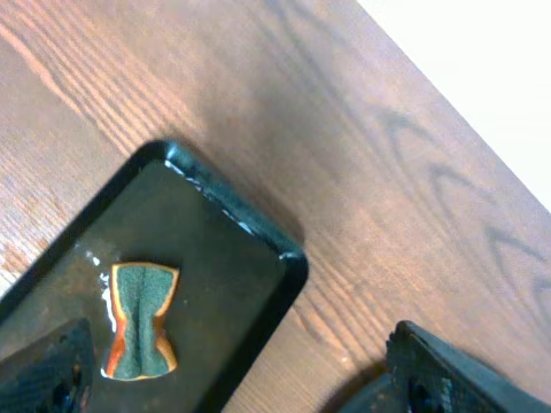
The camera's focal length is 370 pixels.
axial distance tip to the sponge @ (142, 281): 17.5 centimetres
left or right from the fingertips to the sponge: left
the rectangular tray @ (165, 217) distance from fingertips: 26.2 centimetres
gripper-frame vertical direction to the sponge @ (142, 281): down
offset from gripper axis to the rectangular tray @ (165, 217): left by 7.0 centimetres, down by 8.9 centimetres
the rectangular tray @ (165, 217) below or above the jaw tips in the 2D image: above
